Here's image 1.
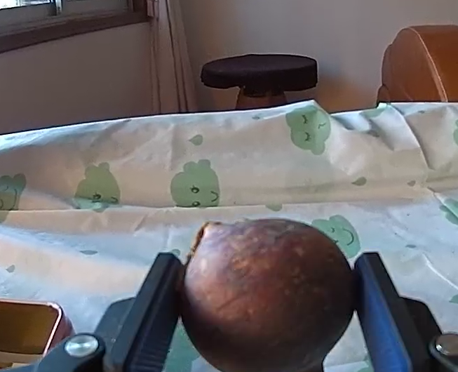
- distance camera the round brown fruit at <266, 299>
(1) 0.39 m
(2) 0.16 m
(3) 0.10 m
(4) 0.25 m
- 3
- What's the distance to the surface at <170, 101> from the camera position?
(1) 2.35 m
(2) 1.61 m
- 1
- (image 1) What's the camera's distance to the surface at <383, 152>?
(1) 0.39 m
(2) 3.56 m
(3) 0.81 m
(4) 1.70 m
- 1
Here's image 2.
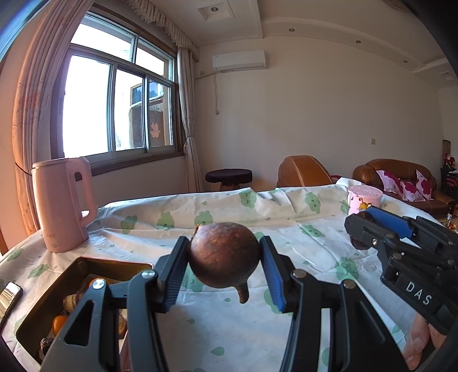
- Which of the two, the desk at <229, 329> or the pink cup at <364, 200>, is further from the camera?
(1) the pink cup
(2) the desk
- 1
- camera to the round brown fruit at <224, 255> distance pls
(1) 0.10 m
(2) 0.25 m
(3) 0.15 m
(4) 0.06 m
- 1
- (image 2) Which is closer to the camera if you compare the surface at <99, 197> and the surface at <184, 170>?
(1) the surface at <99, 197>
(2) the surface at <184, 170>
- 1
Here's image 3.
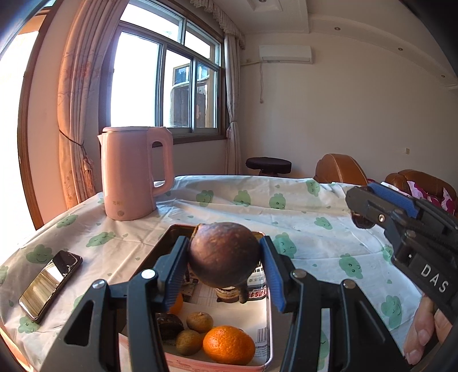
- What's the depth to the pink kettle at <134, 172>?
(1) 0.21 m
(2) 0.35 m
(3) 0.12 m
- 2
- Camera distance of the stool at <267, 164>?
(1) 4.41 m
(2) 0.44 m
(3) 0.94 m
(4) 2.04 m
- 4
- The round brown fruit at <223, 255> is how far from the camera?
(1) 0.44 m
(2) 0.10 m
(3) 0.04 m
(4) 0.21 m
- 2
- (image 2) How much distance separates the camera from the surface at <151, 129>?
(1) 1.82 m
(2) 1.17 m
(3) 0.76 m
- 1
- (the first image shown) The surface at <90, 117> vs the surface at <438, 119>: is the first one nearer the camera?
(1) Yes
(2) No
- 2
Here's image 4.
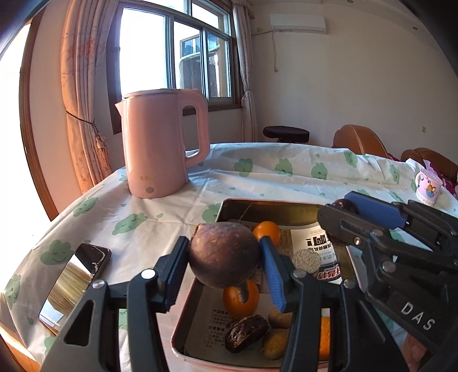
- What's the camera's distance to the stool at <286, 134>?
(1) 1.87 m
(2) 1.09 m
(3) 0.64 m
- 1
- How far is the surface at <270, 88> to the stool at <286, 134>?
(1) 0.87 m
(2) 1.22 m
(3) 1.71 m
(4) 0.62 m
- 1
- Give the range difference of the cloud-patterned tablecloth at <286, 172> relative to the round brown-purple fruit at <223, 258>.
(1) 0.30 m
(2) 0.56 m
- 1
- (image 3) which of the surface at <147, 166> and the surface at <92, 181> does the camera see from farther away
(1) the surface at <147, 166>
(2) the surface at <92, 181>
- 2
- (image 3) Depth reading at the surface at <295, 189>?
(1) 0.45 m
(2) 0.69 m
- 1
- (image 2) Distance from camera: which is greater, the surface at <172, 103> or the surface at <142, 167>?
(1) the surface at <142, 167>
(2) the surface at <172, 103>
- 2
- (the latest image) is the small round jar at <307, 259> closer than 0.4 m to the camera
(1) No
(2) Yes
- 2
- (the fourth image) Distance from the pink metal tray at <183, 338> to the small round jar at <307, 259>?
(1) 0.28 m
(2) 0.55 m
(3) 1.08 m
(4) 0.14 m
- 4
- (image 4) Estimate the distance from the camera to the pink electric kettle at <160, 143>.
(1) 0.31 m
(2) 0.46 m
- 1
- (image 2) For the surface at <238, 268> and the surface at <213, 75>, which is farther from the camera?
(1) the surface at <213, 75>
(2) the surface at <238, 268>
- 1
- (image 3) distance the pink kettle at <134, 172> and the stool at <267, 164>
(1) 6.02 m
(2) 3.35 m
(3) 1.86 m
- 3
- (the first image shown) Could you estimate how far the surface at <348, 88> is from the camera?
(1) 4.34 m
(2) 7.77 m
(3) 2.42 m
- 3
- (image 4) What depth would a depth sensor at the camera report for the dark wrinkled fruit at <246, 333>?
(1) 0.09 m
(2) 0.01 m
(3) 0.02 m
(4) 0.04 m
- 1
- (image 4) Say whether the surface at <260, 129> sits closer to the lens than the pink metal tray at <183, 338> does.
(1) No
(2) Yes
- 1
